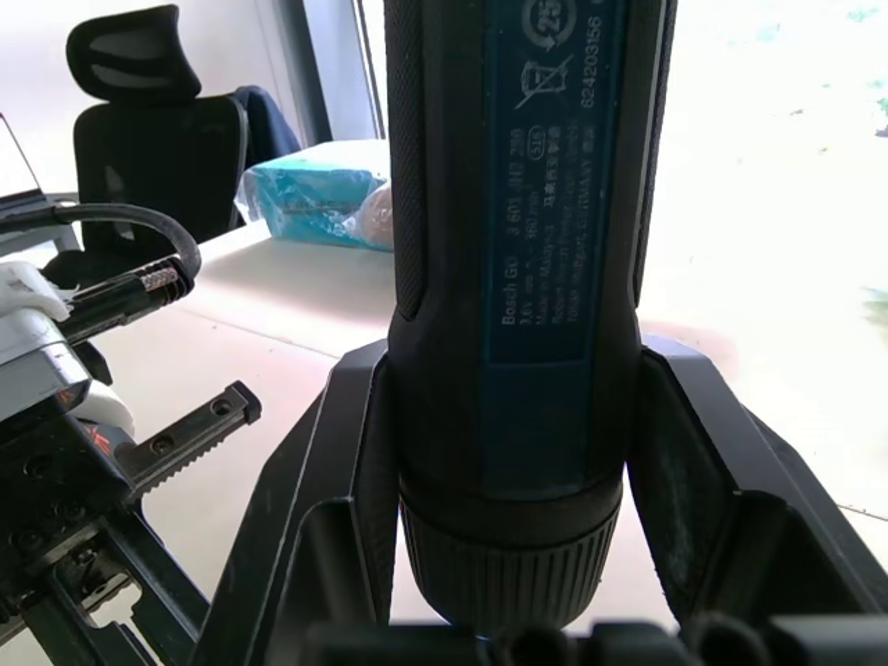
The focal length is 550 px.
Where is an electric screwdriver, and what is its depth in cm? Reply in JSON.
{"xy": [525, 103], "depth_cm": 6.0}
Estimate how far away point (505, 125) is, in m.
0.061
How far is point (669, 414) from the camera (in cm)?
7.0
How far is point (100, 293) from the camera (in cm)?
15.3
